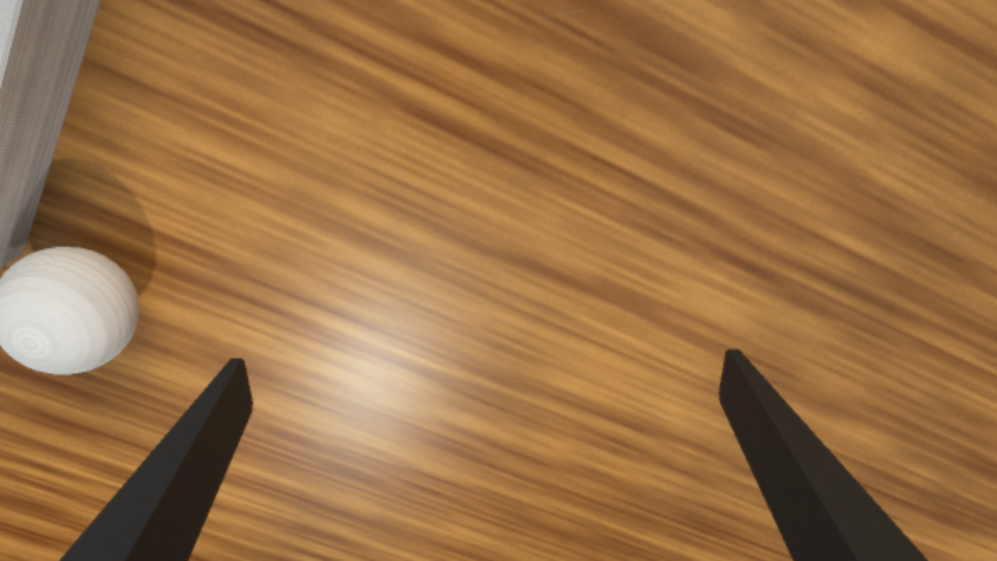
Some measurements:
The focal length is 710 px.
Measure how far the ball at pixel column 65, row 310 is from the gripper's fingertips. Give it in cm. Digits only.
13.3
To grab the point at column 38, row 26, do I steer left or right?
left
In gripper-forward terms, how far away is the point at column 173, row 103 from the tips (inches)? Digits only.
3.5
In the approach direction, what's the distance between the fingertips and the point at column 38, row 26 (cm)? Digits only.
6.0
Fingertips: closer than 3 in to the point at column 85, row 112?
no
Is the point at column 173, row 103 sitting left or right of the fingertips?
left
